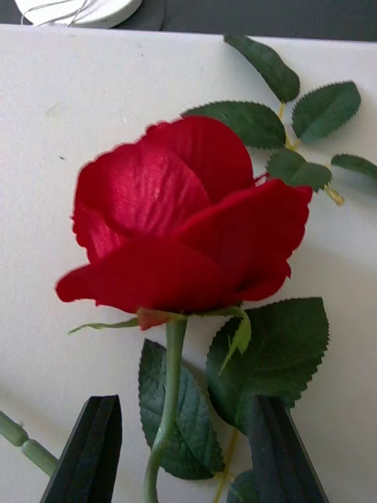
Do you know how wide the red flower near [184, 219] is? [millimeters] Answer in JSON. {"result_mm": 78}
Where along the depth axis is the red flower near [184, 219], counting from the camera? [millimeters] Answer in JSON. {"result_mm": 88}
